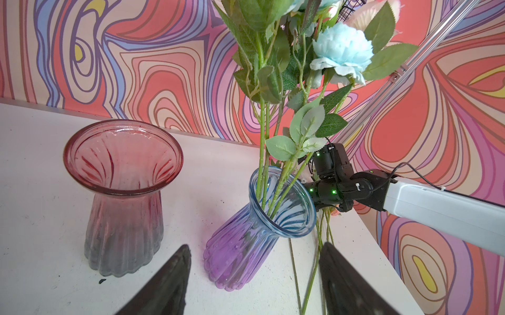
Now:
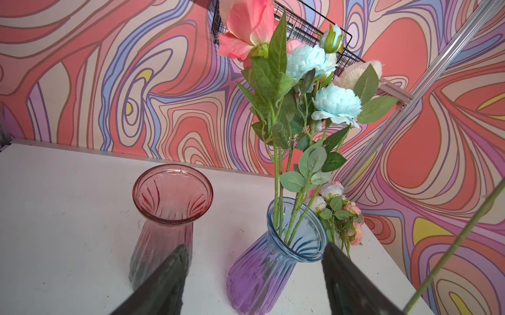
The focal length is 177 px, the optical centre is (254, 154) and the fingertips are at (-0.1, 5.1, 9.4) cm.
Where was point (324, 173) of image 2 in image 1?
[318, 138]
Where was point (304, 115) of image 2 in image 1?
[301, 65]
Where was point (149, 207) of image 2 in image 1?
[97, 174]
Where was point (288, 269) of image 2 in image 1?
[270, 243]
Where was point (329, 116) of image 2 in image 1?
[333, 65]
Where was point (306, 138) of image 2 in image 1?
[301, 95]
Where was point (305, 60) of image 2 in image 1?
out of view
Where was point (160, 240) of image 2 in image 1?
[116, 213]
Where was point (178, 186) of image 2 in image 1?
[139, 149]
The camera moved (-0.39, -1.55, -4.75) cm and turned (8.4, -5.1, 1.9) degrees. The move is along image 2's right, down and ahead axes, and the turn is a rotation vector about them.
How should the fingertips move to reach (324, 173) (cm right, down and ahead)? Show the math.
Same point in image 1: (318, 138)
Lens distortion: small
With the camera's turn undone = (318, 138) rotated by (-8.4, 5.1, -1.9) degrees = (336, 161)
Shift in x = 336 − 324 = 12 px
Pixels from centre = 336 − 254 = 82 px
Depth = (focal length × move right − pixels from centre × move ahead) ÷ shift = (177 × (-0.39) − 82 × (-4.75)) ÷ 12 = (-69.03 − (-389.5)) ÷ 12 = 320.47 ÷ 12 = 26.7 cm
Right of the camera ≈ 10.7 cm
Down from the camera ≈ 2.6 cm
Offset = (right, down, depth) − fingertips = (10.7, 2.6, 26.7) − (-0.1, 5.1, 9.4) = (10.8, -2.5, 17.3) cm
Between the fingers? no
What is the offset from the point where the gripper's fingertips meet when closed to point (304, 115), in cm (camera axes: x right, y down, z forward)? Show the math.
Same point in image 1: (301, 65)
Lens distortion: small
With the camera's turn undone = (301, 65) rotated by (-8.4, 5.1, -1.9) degrees = (312, 92)
Shift in y = 92 − 115 = -23 px
Pixels from centre = 92 − 154 = -62 px
Depth = (focal length × move down − pixels from centre × move ahead) ÷ shift = (177 × (-1.55) − (-62) × (-4.75)) ÷ (-23) = (-274.35 − 294.5) ÷ (-23) = -568.85 ÷ (-23) = 24.7 cm
Right of the camera ≈ 7.1 cm
Down from the camera ≈ -5.1 cm
Offset = (right, down, depth) − fingertips = (7.1, -5.1, 24.7) − (-0.1, 5.1, 9.4) = (7.2, -10.2, 15.3) cm
Between the fingers? no
